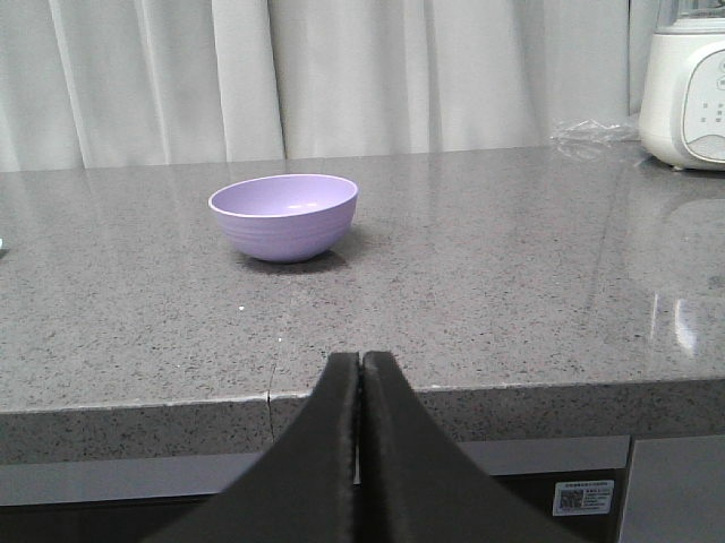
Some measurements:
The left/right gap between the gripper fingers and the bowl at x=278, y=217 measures 63 mm left.
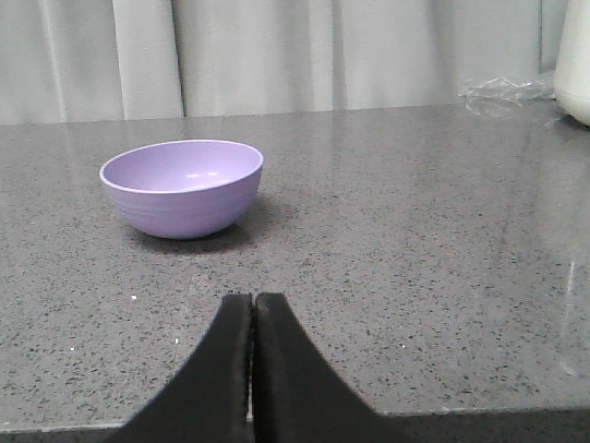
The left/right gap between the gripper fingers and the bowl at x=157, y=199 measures 66 mm left.
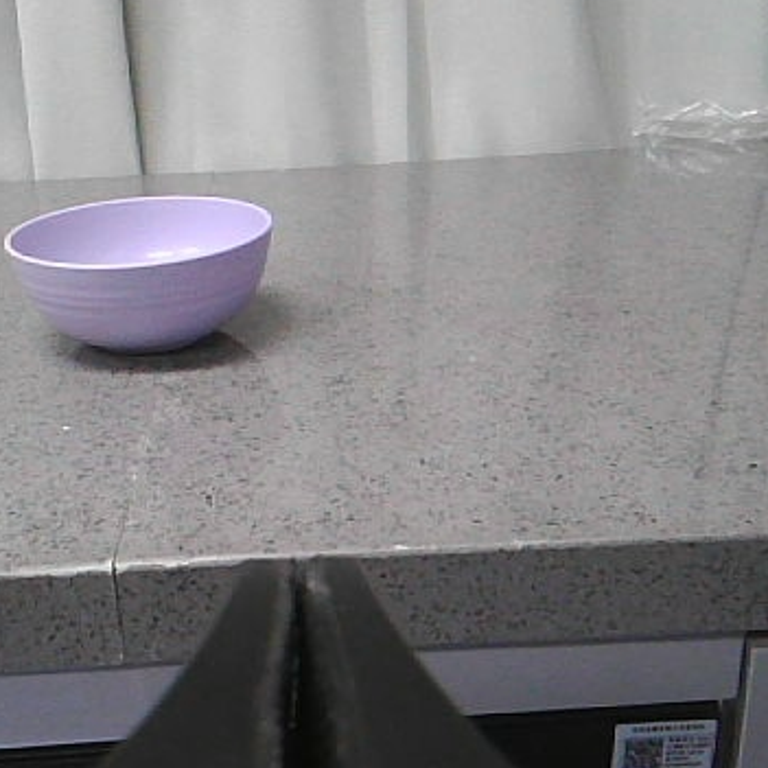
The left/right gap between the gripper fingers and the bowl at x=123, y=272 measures 75 mm left.
